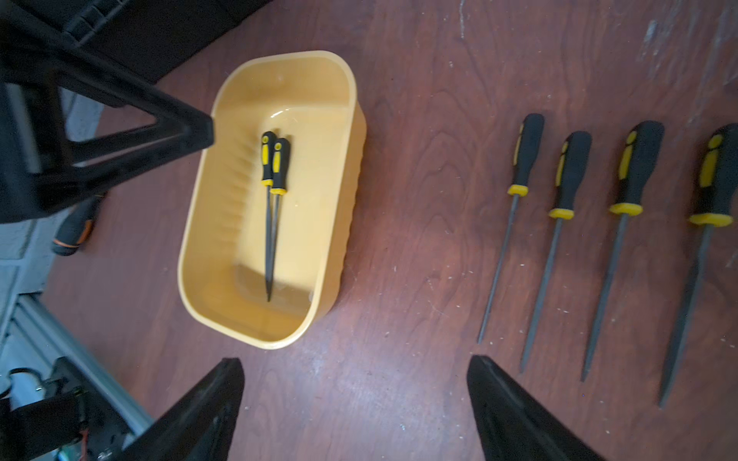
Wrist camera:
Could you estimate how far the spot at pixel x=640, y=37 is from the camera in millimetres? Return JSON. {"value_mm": 195}
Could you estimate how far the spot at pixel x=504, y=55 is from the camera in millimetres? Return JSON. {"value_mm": 230}
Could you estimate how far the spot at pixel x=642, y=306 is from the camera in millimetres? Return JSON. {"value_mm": 176}
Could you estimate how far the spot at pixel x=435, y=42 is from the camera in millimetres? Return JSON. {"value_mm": 255}
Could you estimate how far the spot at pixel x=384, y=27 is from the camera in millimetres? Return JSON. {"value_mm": 279}
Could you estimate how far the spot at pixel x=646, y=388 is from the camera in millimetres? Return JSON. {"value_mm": 170}
